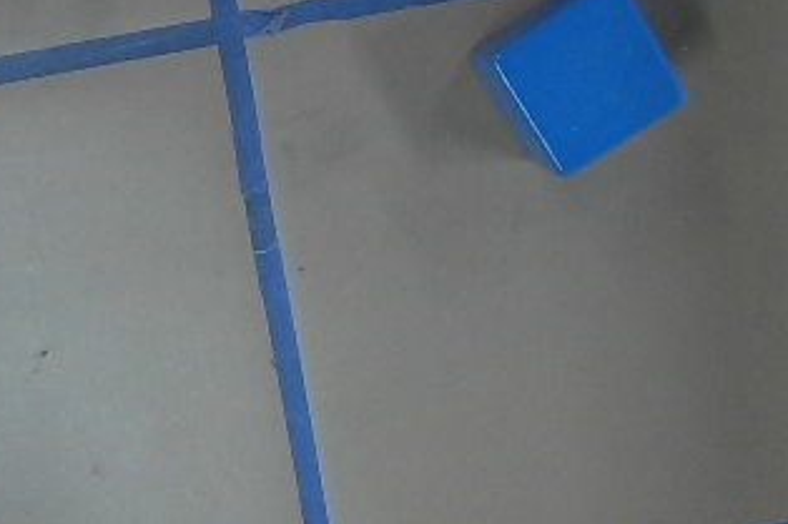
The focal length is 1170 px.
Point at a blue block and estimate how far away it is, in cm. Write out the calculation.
Position in the image: (578, 76)
Endpoints: (510, 119), (650, 35)
Apparent span = √((650 − 510)² + (119 − 35)²) = 163 px
Physical span ≈ 5.2 cm
Depth = focal length × physical span ÷ apparent span = 1170 × 5.2 ÷ 163 = 37.3 cm
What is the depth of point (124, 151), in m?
0.441
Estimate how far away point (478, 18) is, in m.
0.432
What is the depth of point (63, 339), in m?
0.457
